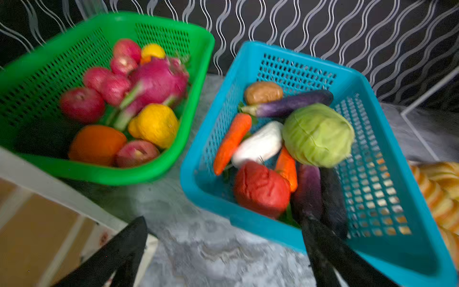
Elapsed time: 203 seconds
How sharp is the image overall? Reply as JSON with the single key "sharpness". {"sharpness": "somewhat blurry"}
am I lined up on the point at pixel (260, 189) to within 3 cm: no
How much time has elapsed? The elapsed time is 203 seconds.
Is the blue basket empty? No, it isn't.
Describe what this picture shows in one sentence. Two plastic baskets, one green holding fruit and one blue holding vegetables, sit on a grey surface in front of a dark backdrop with wavy lines.
